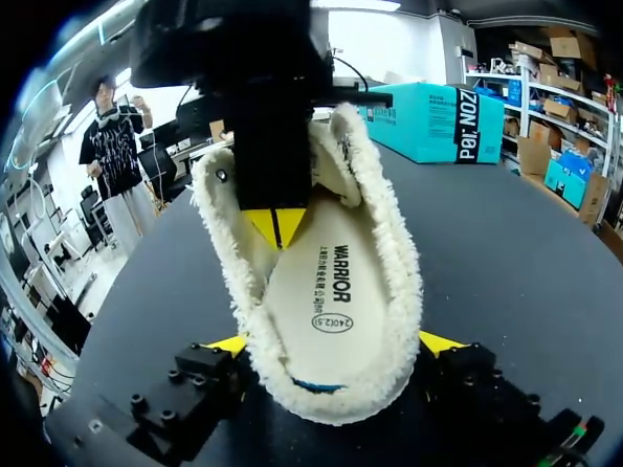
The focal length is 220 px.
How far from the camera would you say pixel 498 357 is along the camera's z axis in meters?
0.071

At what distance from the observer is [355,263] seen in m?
0.114

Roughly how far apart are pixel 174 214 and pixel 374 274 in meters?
0.355

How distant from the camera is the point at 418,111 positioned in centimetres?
28.1

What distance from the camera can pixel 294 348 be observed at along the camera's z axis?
7.3cm

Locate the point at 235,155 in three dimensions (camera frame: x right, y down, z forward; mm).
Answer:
(-45, -46, 117)

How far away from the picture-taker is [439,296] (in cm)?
11.8

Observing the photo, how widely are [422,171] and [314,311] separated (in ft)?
0.998

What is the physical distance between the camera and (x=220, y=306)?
143 millimetres

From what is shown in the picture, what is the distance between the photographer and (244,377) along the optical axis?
7.4 cm

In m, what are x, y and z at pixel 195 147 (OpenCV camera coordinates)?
(-1.508, -1.124, 2.395)

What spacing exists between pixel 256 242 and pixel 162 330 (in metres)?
0.104

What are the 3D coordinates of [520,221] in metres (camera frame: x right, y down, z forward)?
(0.236, -0.020, 0.165)

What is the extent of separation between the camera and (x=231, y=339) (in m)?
0.086

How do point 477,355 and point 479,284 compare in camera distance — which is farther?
point 479,284

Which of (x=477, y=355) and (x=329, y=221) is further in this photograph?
(x=329, y=221)

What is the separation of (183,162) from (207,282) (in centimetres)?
258.1

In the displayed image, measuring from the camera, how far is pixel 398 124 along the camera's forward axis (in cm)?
35.8

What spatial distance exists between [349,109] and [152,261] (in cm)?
26.0

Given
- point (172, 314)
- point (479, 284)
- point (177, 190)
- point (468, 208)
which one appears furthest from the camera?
point (177, 190)

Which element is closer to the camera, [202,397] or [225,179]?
[202,397]

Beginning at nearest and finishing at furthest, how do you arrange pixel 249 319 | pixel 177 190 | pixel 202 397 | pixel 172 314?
pixel 202 397, pixel 249 319, pixel 172 314, pixel 177 190

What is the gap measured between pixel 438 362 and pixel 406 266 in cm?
3.9
